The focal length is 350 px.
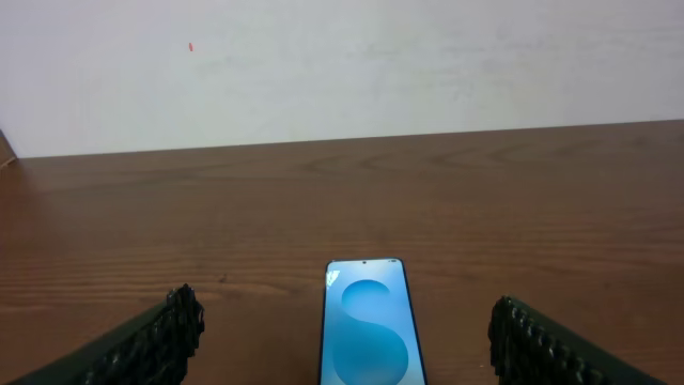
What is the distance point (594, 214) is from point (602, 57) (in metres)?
0.335

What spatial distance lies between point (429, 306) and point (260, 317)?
0.145 metres

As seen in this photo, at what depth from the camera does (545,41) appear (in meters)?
0.551

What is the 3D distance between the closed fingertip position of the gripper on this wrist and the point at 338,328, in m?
0.193

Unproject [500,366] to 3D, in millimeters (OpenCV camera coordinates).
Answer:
(41, 46, 91)

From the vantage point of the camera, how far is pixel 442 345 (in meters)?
0.266

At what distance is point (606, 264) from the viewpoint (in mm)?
329

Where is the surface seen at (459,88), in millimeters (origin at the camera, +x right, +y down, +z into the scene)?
(192, -175, 581)

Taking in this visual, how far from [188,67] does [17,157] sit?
35.9cm

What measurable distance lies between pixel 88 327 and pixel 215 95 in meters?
0.383

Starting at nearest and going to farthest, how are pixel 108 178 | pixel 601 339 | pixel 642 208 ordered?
pixel 601 339 → pixel 642 208 → pixel 108 178

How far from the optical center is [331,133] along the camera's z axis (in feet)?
1.990

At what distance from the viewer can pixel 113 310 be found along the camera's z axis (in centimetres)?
30.8

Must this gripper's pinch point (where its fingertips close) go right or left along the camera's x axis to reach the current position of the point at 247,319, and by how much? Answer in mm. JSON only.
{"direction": "left", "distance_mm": 82}

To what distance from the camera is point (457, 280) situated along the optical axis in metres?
0.321

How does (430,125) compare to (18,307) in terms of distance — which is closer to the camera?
(18,307)

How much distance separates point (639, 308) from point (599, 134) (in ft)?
1.321

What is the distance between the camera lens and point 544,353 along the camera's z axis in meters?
0.073

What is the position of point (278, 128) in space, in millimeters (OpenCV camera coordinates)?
(-114, -110, 597)

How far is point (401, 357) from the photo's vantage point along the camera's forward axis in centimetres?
25.0

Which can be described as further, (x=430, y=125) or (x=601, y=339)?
(x=430, y=125)

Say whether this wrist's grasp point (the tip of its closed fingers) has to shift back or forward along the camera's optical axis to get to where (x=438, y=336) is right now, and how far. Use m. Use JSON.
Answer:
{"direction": "forward", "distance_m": 0.178}

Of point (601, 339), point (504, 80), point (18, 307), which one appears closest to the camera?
point (601, 339)

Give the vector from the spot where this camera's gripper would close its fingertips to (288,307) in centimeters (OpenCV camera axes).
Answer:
(-4.9, 6.7, 20.9)

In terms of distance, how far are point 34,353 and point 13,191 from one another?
1.157ft

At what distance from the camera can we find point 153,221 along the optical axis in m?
0.424

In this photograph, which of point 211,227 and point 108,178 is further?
point 108,178
